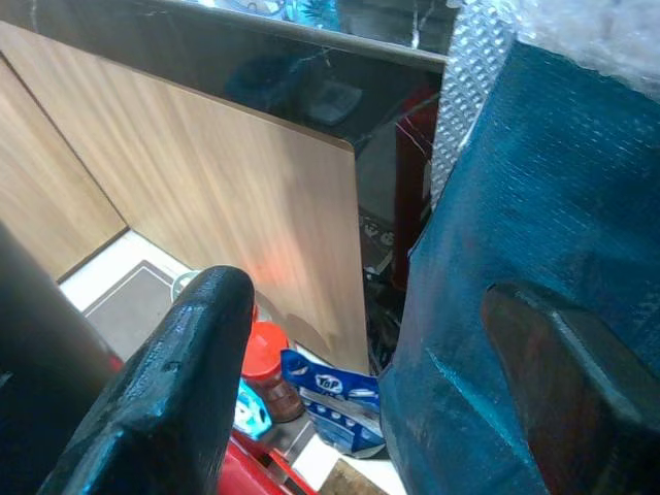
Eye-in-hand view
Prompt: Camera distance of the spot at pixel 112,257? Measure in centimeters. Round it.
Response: About 131 cm.

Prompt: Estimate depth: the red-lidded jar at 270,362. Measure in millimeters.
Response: About 771 mm.

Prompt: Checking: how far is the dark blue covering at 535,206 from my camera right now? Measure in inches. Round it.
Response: About 7 in.

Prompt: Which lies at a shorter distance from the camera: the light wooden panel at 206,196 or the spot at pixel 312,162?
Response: The spot at pixel 312,162.

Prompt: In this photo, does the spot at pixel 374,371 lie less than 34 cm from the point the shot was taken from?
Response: Nope.

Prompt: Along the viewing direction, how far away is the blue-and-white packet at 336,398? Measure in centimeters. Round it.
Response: About 75 cm.

